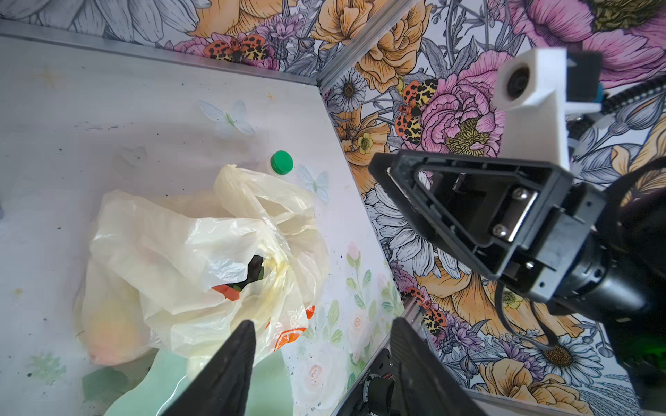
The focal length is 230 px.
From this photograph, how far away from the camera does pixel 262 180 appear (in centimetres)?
32.5

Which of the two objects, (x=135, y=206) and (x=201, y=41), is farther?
(x=201, y=41)

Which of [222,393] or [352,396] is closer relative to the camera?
[222,393]

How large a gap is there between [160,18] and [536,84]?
548 millimetres

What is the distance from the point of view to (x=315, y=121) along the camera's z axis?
27.18 inches

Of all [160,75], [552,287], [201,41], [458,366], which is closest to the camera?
[552,287]

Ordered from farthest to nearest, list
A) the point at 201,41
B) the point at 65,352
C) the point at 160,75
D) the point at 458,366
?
the point at 458,366
the point at 201,41
the point at 160,75
the point at 65,352

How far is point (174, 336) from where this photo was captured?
0.653ft

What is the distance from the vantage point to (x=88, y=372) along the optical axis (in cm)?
27.2

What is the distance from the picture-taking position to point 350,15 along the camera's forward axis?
1.921 ft

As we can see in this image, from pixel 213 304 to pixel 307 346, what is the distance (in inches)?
12.27

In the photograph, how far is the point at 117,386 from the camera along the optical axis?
0.928 ft

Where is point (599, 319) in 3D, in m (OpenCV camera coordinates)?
(0.204, 0.083, 0.174)

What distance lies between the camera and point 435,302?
0.71m

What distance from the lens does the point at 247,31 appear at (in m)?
0.51

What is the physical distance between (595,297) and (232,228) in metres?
0.28

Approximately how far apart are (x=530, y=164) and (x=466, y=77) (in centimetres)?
53.9

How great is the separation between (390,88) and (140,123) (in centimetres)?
59.6

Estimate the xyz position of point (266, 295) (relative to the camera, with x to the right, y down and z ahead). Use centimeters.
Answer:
(-6.7, 10.2, 26.8)

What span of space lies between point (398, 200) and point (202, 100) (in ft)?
1.51

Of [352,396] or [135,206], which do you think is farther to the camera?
[352,396]

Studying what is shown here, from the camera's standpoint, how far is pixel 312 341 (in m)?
0.47

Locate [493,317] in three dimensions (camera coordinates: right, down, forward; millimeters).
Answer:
(447, 290, 618)
